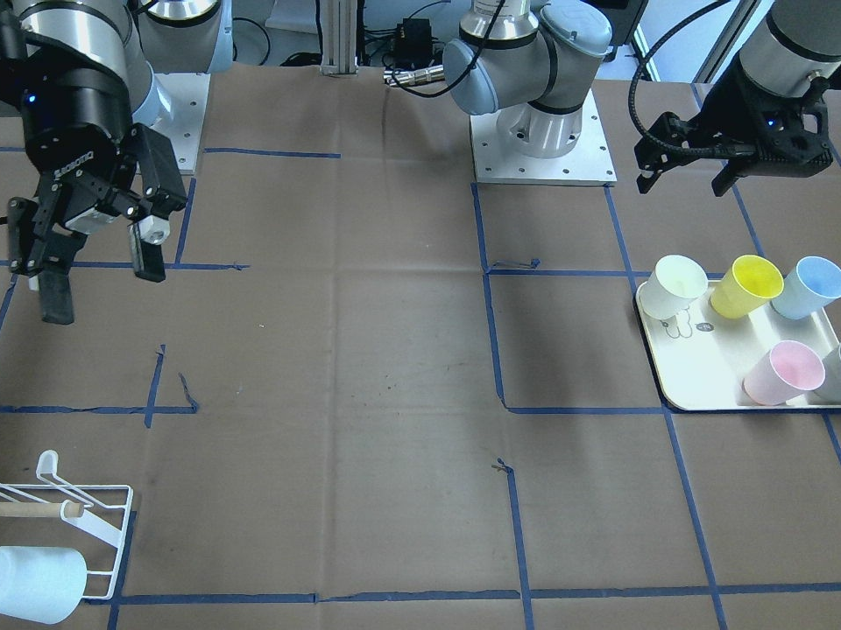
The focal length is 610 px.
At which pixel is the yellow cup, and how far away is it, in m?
(750, 283), 0.937 m
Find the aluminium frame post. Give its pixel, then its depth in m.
(338, 17), 1.090 m
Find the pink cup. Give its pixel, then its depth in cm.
(791, 369), 87.3 cm
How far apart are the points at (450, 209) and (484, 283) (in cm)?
15.3
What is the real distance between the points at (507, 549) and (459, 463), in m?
0.12
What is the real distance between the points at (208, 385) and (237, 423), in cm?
7.1
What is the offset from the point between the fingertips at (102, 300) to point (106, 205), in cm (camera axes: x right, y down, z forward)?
0.2, -6.6, 0.2
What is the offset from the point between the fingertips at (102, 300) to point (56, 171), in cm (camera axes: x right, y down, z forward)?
-4.4, -9.5, 2.3
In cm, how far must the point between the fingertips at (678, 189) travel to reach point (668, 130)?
12.1
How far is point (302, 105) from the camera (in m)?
1.15
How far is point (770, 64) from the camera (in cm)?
51.4
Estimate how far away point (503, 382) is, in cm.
89.1
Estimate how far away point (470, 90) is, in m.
0.91
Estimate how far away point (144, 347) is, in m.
0.89
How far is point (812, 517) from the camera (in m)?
0.81
